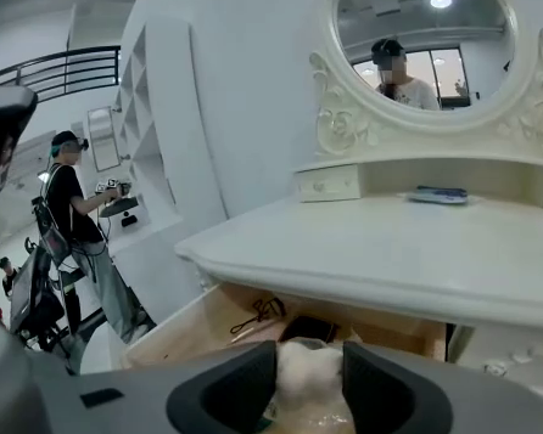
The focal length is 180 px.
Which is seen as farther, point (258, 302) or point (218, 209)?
point (218, 209)

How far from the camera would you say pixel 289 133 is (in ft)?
2.075

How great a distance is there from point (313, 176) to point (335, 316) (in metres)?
0.314

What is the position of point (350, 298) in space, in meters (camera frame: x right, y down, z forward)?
(0.058, 0.061, 0.121)

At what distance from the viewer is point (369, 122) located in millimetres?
410

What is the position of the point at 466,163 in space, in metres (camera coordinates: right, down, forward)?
(0.403, -0.139, 0.261)

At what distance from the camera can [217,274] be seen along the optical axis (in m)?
0.229

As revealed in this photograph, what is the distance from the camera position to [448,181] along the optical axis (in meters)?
0.305

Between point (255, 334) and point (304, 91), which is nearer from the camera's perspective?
point (255, 334)

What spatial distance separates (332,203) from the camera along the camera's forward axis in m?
0.399

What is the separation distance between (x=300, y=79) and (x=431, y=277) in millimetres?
659

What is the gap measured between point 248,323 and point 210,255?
12.8cm

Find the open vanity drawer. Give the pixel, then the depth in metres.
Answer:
(177, 337), 0.224 metres

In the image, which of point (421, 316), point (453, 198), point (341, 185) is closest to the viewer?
point (421, 316)

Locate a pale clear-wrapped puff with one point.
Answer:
[307,379]

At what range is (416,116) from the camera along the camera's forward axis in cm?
32.5

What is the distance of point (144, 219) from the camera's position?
1.619m

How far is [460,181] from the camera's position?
282mm

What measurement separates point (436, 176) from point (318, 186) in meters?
0.284
